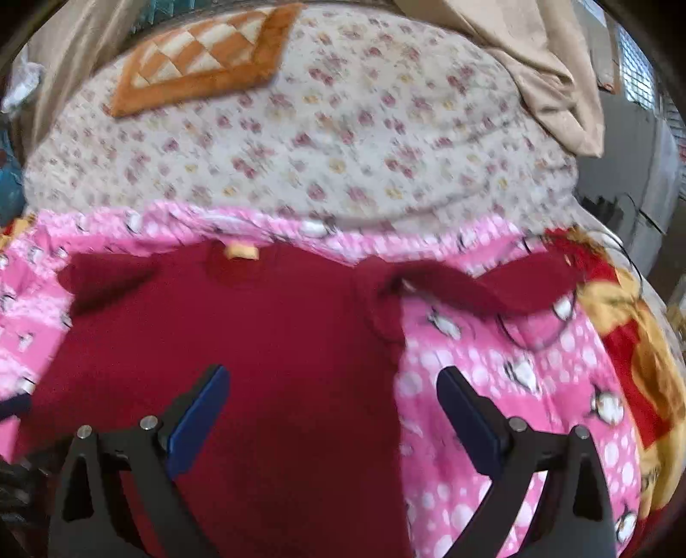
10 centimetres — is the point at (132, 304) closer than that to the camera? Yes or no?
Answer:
no
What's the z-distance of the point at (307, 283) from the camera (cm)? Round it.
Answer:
31 centimetres
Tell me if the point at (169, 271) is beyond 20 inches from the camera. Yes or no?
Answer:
no
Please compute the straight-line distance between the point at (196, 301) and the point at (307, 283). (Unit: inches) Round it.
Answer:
5 inches
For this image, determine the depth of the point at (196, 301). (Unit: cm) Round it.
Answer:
27 centimetres
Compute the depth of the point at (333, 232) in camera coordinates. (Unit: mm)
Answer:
381 millimetres
